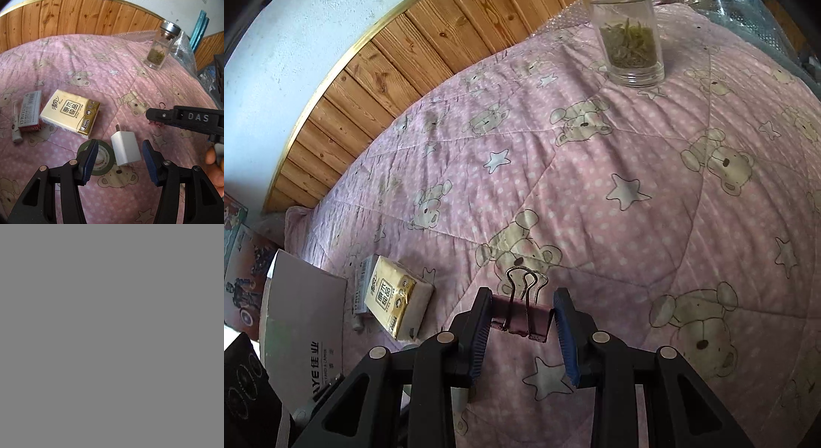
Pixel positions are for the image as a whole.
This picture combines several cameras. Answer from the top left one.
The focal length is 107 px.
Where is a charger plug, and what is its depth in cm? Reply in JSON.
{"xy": [125, 148], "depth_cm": 12.2}
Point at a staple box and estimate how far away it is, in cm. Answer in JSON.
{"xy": [30, 111], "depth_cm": 11.6}
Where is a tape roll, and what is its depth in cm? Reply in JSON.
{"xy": [101, 164], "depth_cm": 12.5}
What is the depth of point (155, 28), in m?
0.475
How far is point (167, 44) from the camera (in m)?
0.276
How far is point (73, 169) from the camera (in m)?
0.067
